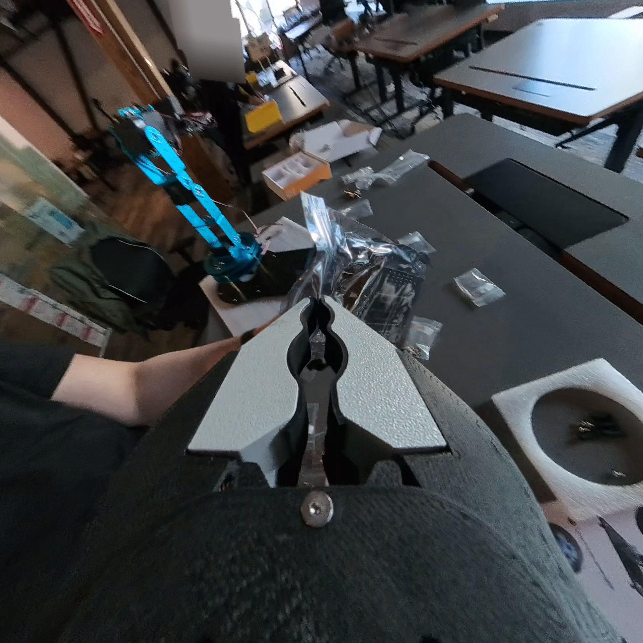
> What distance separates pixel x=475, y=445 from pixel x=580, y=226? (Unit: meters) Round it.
0.50 meters
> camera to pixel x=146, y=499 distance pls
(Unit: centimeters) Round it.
6 centimeters
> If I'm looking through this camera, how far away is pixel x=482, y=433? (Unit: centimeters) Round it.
7 centimeters
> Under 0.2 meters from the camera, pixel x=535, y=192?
No
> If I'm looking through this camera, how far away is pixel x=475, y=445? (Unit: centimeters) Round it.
7 centimeters
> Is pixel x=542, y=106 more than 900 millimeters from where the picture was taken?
Yes
